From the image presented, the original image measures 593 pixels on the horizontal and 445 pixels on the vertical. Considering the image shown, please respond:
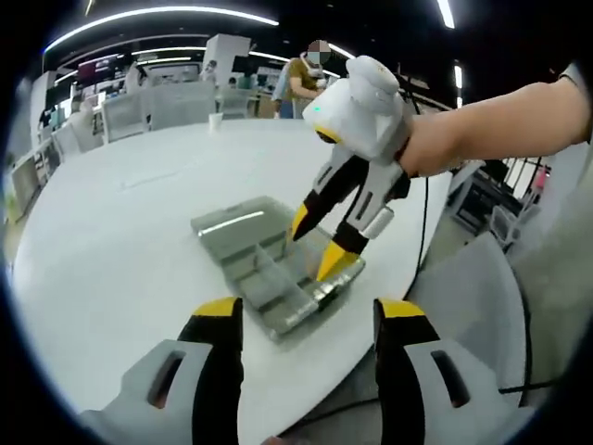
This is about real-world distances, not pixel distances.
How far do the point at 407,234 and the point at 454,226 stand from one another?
9.322ft

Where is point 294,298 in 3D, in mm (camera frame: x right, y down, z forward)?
(-13, 100, 222)

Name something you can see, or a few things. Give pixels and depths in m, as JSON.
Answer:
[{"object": "seated person", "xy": [301, 82], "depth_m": 1.412}, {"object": "large white round table", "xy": [139, 241], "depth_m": 0.249}]

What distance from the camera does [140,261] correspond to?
0.22 meters

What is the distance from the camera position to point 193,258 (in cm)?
26.1

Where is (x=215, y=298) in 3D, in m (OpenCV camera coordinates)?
(-0.117, 0.108, 0.221)

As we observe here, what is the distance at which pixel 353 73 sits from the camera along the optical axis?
0.11 meters

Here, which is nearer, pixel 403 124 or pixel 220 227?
pixel 403 124

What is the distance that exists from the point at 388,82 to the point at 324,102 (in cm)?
5.3

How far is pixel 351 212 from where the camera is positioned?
0.570 feet

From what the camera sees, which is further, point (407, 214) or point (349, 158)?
point (407, 214)

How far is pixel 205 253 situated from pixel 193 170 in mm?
312

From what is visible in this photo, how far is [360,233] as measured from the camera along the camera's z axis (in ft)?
0.54

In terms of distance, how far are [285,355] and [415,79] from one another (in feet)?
19.09

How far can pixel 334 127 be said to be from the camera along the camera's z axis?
0.13 m

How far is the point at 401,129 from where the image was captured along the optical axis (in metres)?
0.13

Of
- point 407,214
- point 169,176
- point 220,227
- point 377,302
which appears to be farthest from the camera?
point 407,214

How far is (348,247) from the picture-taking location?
0.17 metres
